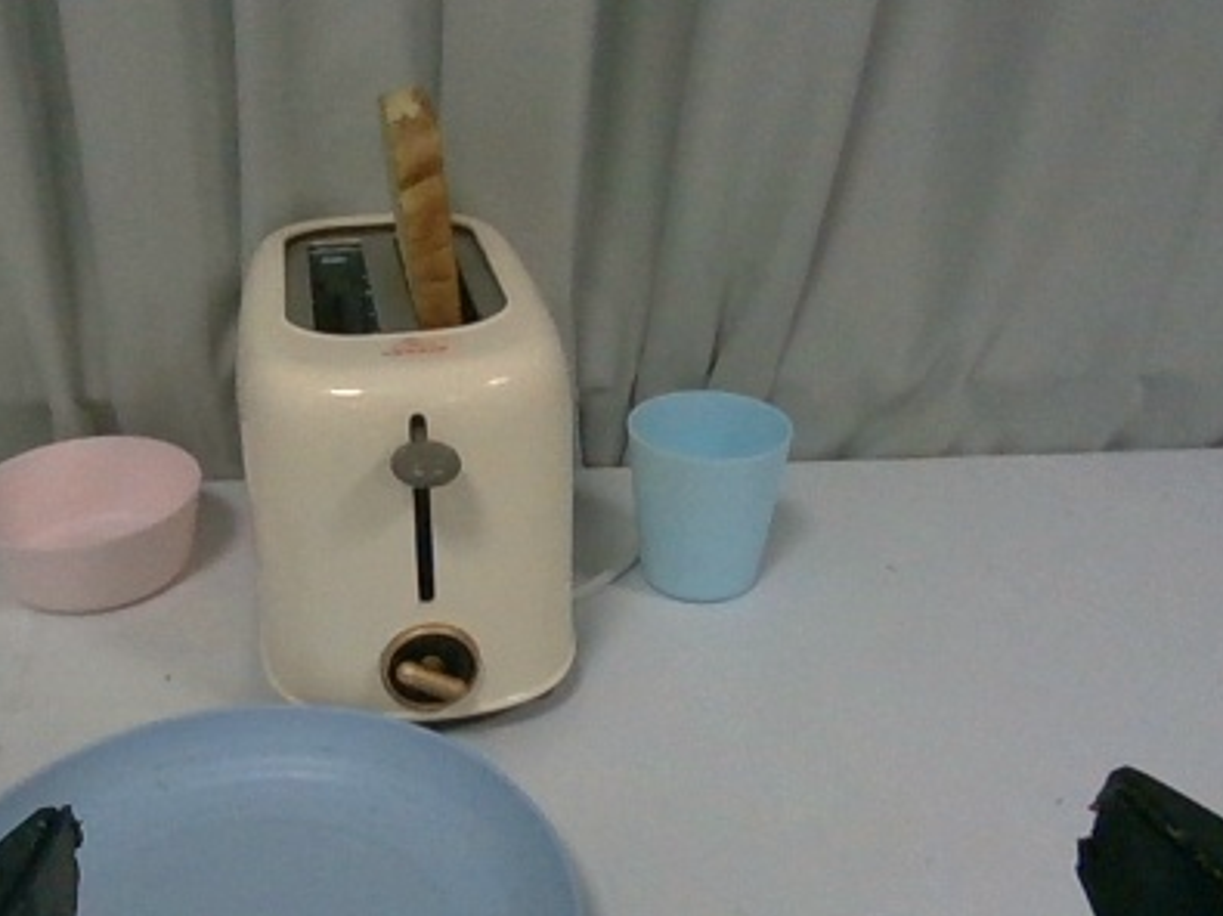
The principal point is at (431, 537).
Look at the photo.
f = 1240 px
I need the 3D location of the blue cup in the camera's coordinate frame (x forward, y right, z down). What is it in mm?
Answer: (611, 144, -54)
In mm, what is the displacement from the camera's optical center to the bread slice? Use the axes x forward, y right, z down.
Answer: (476, -7, -155)
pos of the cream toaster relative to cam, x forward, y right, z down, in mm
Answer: (430, -9, -32)
